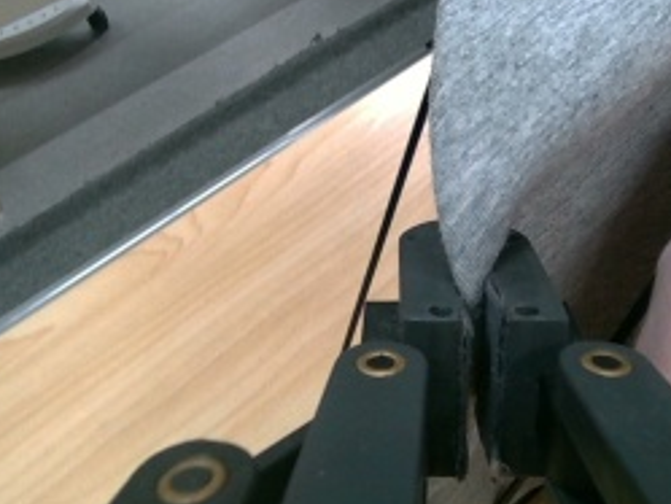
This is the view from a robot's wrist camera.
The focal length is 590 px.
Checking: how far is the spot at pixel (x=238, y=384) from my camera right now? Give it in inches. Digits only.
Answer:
11.6
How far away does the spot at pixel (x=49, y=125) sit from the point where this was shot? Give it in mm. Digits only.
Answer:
1442
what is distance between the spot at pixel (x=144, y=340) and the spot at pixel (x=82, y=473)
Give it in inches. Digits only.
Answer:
2.7
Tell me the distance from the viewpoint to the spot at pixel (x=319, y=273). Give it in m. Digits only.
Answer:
0.322
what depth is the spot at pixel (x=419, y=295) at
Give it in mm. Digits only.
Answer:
87
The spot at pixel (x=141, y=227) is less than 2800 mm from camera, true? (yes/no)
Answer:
Yes.
